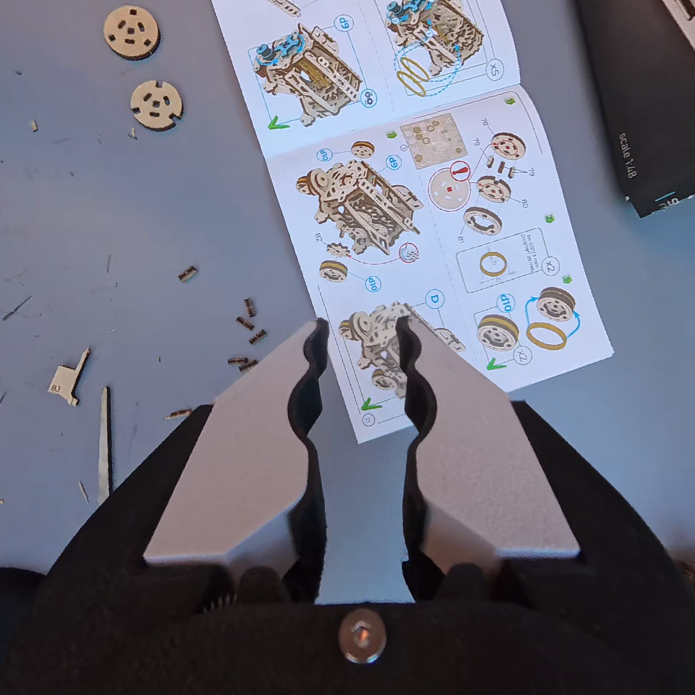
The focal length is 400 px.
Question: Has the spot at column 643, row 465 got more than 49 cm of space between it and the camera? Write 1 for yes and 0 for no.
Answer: 0

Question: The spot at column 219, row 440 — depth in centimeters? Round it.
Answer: 9 cm

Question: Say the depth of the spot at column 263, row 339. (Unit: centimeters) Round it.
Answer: 20 cm

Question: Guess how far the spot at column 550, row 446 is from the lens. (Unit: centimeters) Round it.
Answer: 8 cm

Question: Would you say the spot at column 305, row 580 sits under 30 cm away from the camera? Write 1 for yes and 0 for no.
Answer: 1

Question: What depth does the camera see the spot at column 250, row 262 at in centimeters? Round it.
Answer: 21 cm

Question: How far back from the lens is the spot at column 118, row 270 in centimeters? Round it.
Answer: 20 cm

